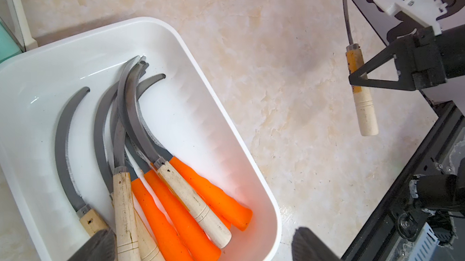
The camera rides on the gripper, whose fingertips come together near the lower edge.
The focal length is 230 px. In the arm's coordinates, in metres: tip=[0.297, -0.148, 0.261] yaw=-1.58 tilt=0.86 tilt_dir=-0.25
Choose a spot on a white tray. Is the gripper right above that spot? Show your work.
White tray: at (27, 90)
Going straight down, the gripper lands at: (154, 216)
Gap right in the picture ≈ -0.172 m
Gap up in the picture ≈ 0.141 m
Picture right, in the arm's axes = (cos(yaw), sin(yaw)) = (cos(-1.58), sin(-1.58)) = (-0.009, -1.000)
Picture up, in the arm's axes = (-sin(yaw), cos(yaw)) = (1.000, -0.009)
Move = gap right × picture right + gap up × picture up = -0.172 × (-0.009, -1.000) + 0.141 × (1.000, -0.009) = (0.143, 0.171) m
New position = tip + move = (0.297, -0.148) + (0.143, 0.171) = (0.440, 0.023) m
Distance to move = √(0.143² + 0.171²) = 0.223 m
Lined up (within 0.02 m)? 0.223 ≥ 0.02, so no
